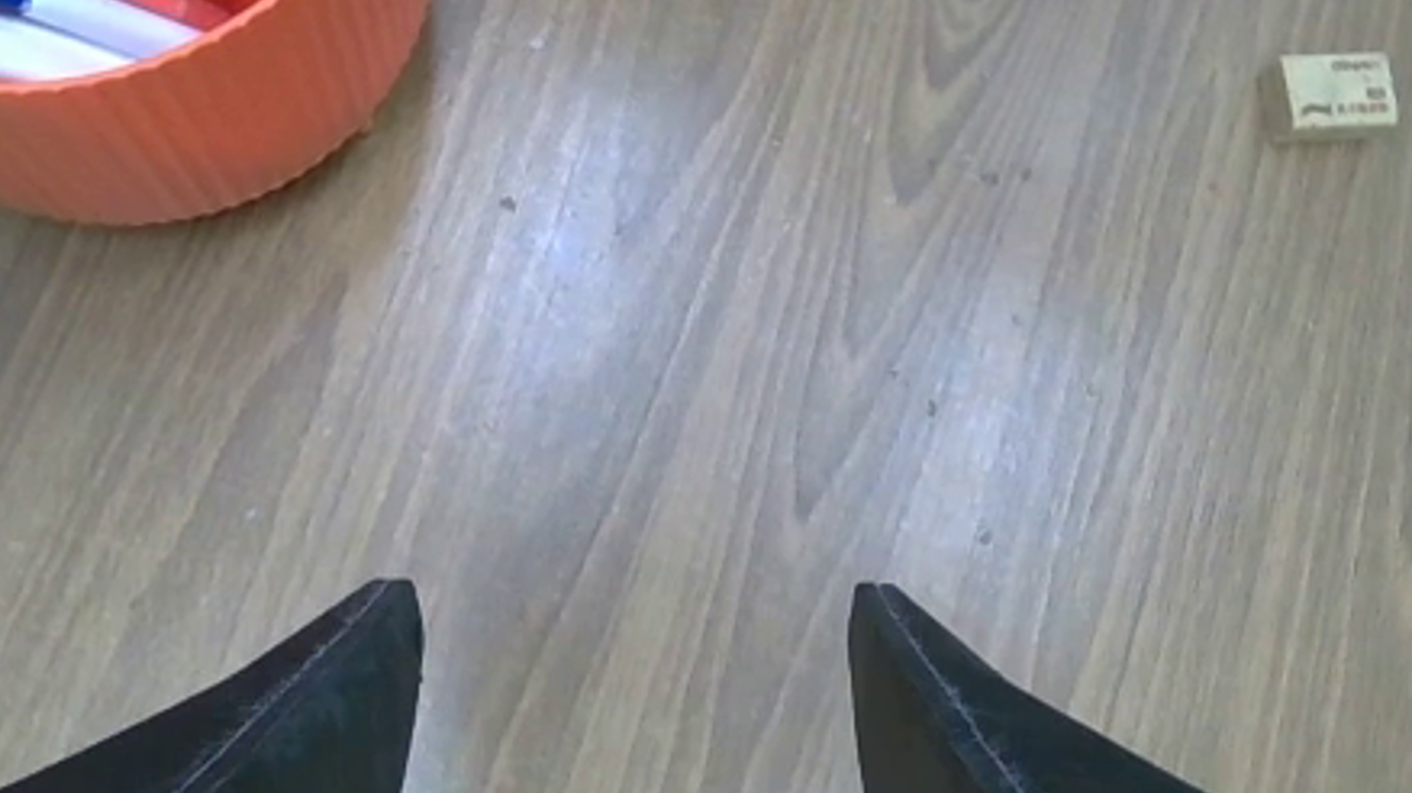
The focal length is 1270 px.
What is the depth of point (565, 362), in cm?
32.2
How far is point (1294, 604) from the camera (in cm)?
33.3
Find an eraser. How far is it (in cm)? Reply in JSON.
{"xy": [1333, 98], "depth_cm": 34.9}
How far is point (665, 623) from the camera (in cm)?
31.2
